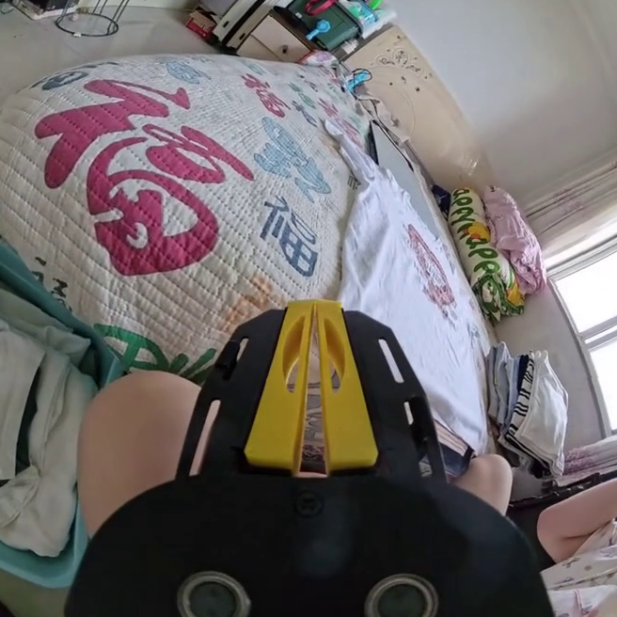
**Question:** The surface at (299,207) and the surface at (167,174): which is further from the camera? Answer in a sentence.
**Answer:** The surface at (299,207) is the more distant one.

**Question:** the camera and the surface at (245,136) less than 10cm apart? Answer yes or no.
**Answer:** no

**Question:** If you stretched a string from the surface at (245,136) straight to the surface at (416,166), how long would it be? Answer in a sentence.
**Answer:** That's roughly 216.0cm.

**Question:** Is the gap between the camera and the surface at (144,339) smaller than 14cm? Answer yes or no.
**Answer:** no

